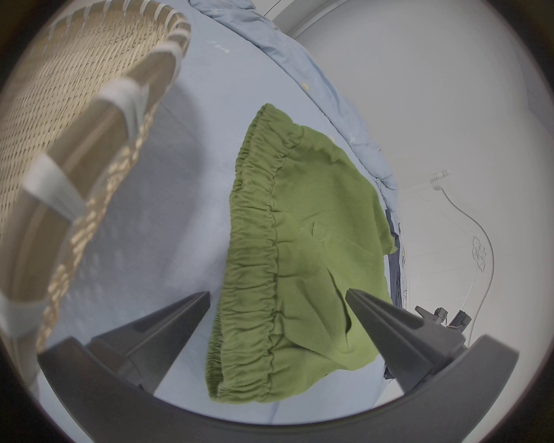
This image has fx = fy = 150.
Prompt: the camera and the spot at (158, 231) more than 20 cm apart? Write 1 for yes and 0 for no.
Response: 0

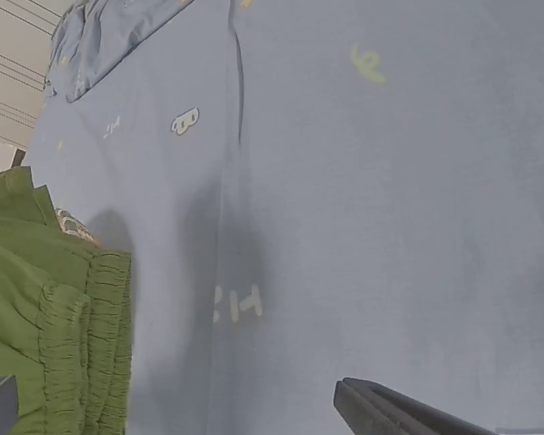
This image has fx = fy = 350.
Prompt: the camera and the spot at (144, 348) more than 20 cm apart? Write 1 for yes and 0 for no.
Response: 1

